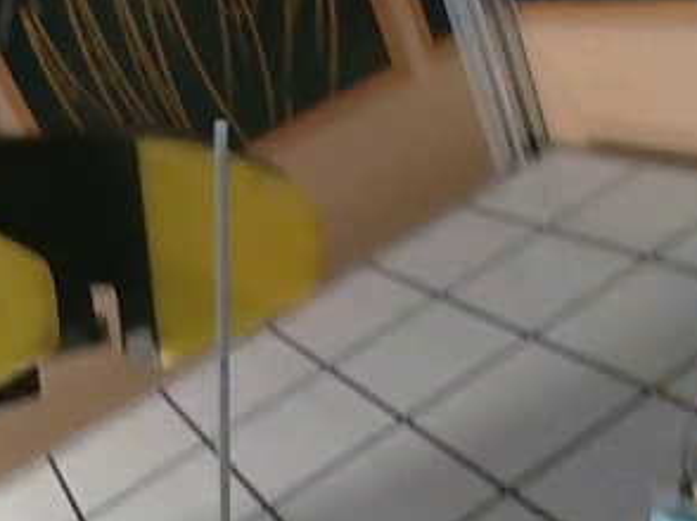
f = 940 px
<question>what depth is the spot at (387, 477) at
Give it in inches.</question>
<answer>21.2 in.</answer>
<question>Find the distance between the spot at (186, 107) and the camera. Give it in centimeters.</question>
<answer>77.5 cm.</answer>
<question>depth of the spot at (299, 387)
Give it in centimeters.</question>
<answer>65.5 cm.</answer>
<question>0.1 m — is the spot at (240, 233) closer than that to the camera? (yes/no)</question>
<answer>No.</answer>
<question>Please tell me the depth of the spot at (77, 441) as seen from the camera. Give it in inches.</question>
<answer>27.4 in.</answer>
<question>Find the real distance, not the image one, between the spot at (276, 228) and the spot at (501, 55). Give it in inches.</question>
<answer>28.1 in.</answer>
